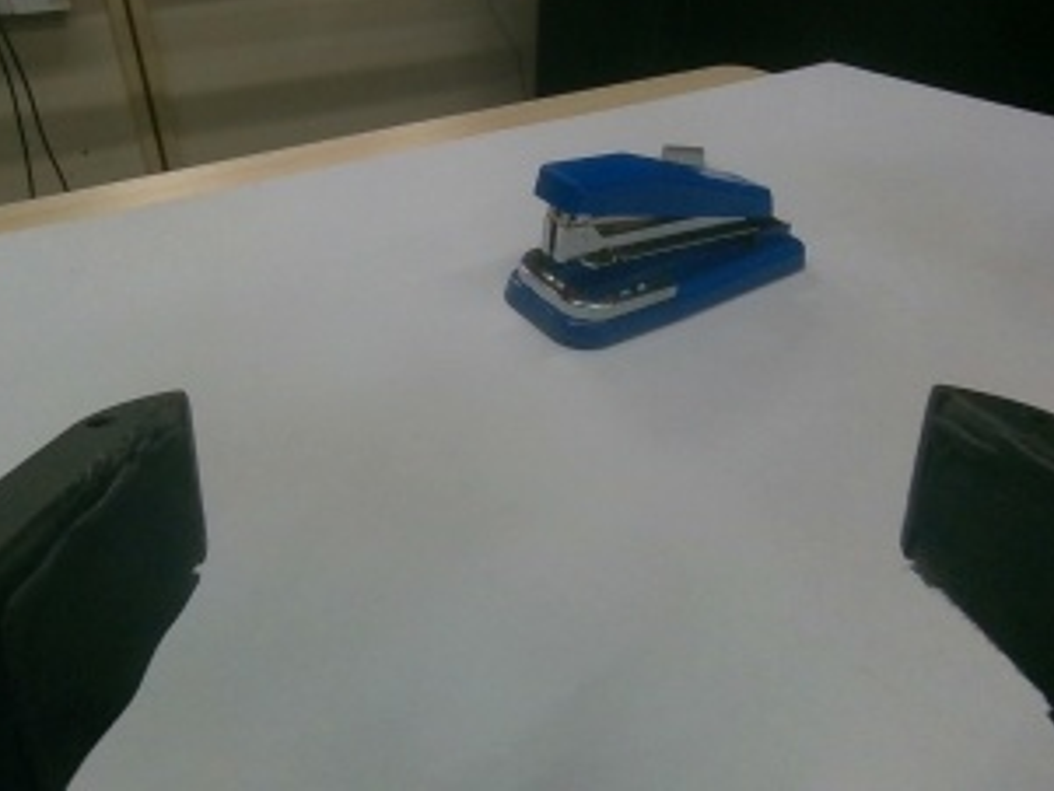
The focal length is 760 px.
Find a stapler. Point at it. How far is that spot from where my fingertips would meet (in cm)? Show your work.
Where the fingertips would meet: at (541, 421), depth ≈ 11.4 cm
Stapler: at (670, 239), depth ≈ 30.7 cm
Ahead = object depth - fingertip depth = 30.7 - 11.4 = 19.3 cm
Right of the fingertips ≈ 6.9 cm
Down from the fingertips ≈ -6.1 cm
Straight-line distance = sqrt(ahead^2 + right^2 + down^2) = sqrt(19.3^2 + 6.9^2 + (-6.1)^2) = 21.4 cm
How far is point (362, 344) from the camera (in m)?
0.289
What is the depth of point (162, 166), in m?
1.453
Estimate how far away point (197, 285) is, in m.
0.324
